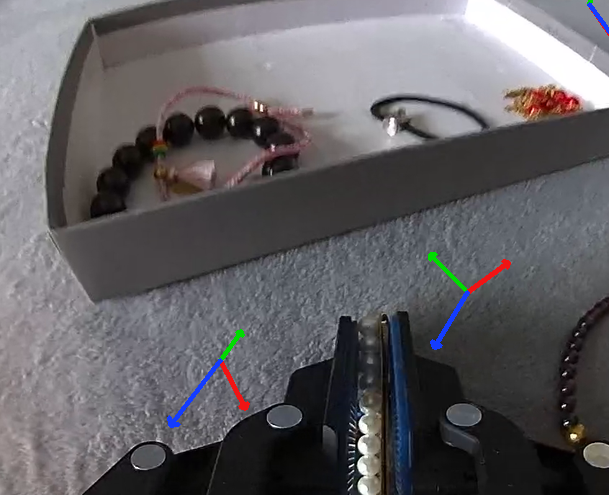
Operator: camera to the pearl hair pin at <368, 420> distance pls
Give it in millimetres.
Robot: 93 millimeters
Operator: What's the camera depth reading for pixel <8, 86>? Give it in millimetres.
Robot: 247 millimeters
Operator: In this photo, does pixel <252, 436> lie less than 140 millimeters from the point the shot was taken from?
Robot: yes
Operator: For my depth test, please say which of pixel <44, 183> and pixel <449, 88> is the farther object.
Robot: pixel <449, 88>
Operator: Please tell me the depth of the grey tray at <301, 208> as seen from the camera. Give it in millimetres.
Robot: 140 millimeters
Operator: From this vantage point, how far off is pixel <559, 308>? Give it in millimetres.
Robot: 137 millimeters
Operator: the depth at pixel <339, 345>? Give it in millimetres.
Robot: 106 millimeters
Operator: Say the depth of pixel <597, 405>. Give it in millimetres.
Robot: 112 millimeters
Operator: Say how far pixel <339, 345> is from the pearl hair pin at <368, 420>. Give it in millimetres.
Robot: 20 millimeters
